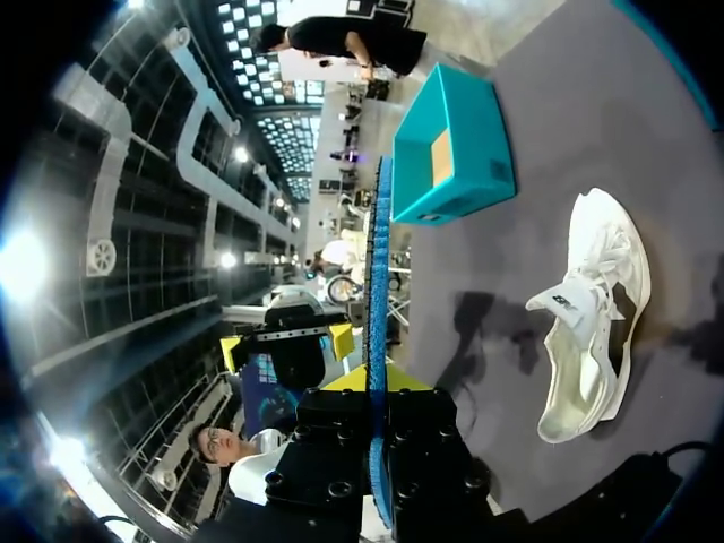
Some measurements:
Q: distance between the spot at 226,256 and the spot at 393,128? (in m) Tell me briefly.
Answer: roughly 5.59 m
Estimate depth: the spot at 330,137. (in m) Answer in a sentence.
Answer: It's 6.16 m away.
Estimate the distance between the camera and the spot at 216,136. (in m) Tell me briefly.
Answer: Looks like 4.44 m.
